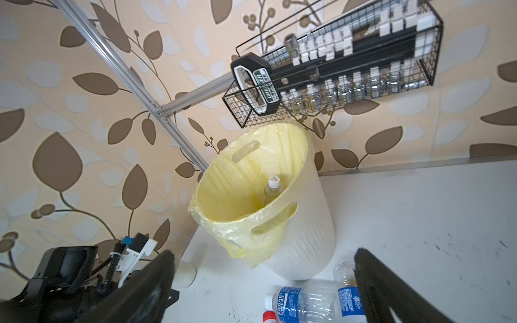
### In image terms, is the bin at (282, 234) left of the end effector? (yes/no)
No.

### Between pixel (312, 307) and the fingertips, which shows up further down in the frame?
Pixel (312, 307).

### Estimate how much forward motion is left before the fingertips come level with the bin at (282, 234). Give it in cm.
16.2 centimeters.

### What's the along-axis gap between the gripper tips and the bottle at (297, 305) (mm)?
150 millimeters.

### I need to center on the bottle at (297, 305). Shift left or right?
Right.

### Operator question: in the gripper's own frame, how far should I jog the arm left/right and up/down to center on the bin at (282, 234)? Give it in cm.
3.3 centimeters right; 16.2 centimeters down.

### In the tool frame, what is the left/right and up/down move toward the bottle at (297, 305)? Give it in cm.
7.0 centimeters right; 34.0 centimeters down.

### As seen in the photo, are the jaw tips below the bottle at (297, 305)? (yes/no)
No.

